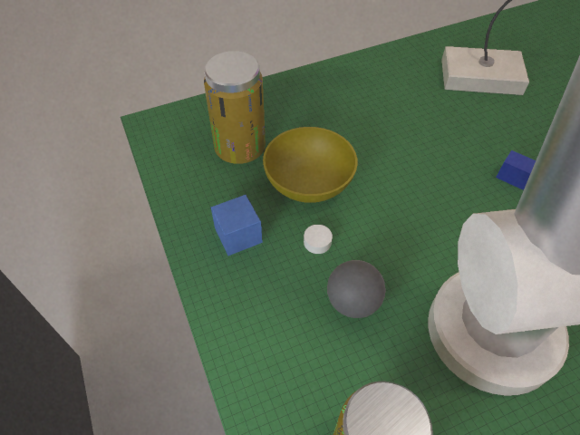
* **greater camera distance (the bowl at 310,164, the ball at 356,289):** bowl
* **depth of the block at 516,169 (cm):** 69.0
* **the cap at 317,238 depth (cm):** 63.4
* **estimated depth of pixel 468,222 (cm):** 46.9
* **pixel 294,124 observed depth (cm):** 78.3
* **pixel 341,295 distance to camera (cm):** 54.4
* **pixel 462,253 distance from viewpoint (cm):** 48.8
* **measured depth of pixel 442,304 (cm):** 55.9
